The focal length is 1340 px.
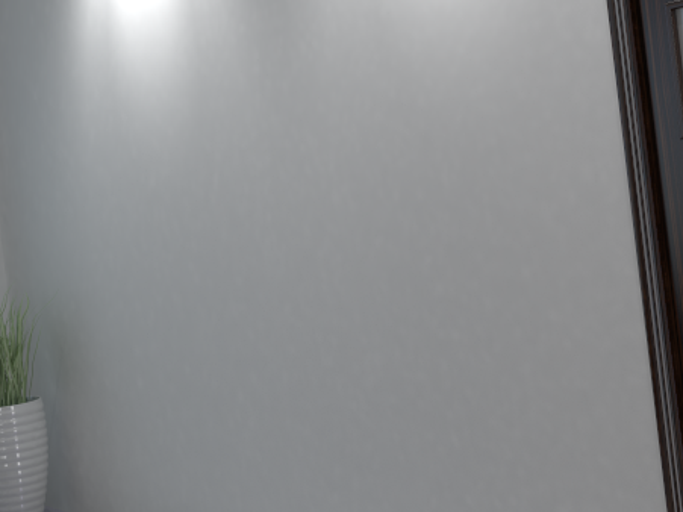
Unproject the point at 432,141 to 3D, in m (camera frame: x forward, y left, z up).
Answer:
(4.43, -0.30, 0.38)

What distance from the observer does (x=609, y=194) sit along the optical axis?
151 inches

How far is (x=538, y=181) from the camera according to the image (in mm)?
4064

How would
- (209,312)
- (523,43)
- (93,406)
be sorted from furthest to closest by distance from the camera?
1. (93,406)
2. (209,312)
3. (523,43)

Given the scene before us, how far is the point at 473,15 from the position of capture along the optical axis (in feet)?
13.8

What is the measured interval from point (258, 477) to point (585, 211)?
220 cm

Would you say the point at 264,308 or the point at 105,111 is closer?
the point at 264,308

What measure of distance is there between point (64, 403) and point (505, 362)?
3.41 metres

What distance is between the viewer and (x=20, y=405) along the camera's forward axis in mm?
6692

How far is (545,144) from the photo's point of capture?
402 centimetres

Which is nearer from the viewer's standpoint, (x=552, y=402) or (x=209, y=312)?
(x=552, y=402)

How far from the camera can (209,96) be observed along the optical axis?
5512mm

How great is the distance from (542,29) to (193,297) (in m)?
2.38

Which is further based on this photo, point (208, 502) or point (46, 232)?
point (46, 232)

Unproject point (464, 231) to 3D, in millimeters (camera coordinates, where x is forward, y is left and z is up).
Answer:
(4356, -395, 82)

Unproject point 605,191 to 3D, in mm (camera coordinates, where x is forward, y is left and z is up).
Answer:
(3857, -751, 185)

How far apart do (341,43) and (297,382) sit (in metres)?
1.35

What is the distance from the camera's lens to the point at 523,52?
405 cm

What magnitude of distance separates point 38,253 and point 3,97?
0.89m

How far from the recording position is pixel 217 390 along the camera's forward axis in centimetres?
574

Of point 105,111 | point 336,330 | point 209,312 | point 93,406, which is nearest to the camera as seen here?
point 336,330

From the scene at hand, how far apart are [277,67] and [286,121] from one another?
0.69 feet

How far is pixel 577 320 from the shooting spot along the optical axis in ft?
13.1
